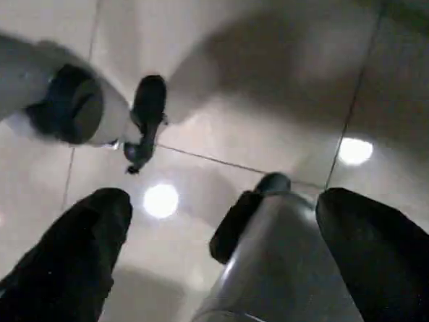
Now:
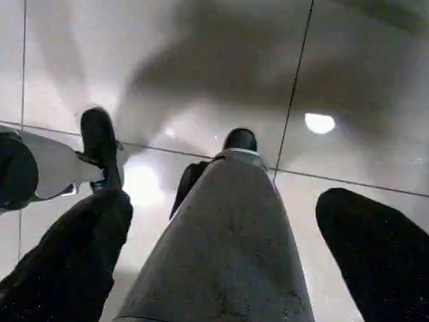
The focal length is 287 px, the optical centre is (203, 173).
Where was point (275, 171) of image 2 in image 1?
hidden
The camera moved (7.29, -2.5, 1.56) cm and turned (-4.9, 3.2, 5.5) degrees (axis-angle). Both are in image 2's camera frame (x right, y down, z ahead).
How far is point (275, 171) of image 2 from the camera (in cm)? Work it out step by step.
Match in image 1: hidden, so can't triangulate
Depth ≈ 46.9 cm
